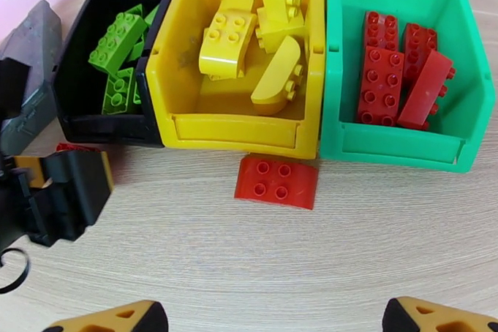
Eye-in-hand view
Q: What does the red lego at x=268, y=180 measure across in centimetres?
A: approx. 3.1 cm
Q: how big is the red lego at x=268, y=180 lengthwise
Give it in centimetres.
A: approx. 6.0 cm
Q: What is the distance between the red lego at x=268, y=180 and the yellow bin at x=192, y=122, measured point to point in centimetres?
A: approx. 7.0 cm
